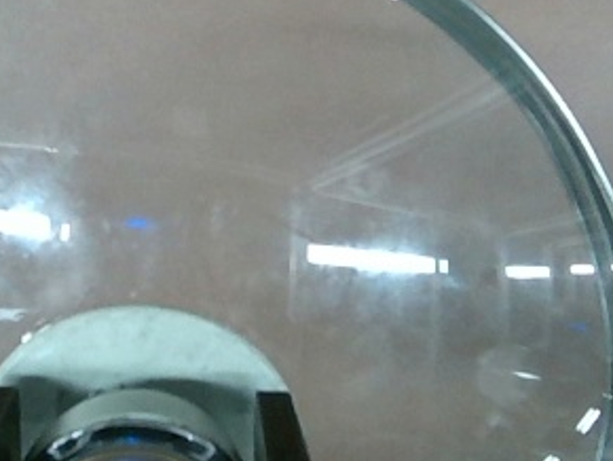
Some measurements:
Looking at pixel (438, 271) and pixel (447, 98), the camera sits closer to pixel (438, 271).
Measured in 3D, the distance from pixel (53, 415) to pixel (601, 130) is 350mm.
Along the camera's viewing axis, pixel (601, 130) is 436mm out.
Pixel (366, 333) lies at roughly 319mm from the camera.
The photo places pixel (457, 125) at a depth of 371mm.
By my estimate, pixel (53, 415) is 161mm from the camera.
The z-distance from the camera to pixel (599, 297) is 232mm.
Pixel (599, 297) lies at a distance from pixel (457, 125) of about 153mm.
